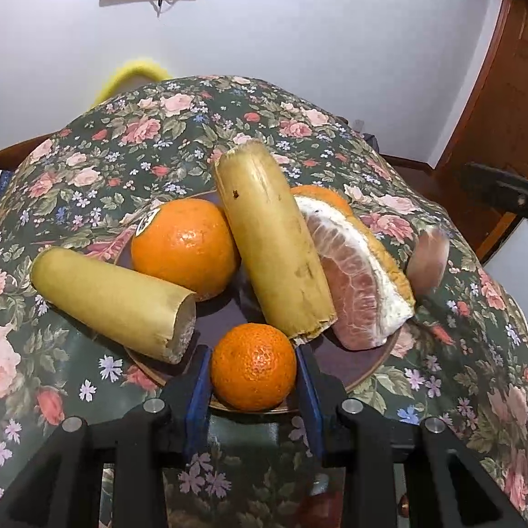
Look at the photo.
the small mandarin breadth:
3.3 centimeters
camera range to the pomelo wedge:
13.8 centimeters
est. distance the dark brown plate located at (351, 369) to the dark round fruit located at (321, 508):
7.7 centimeters
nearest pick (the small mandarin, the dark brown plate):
the small mandarin
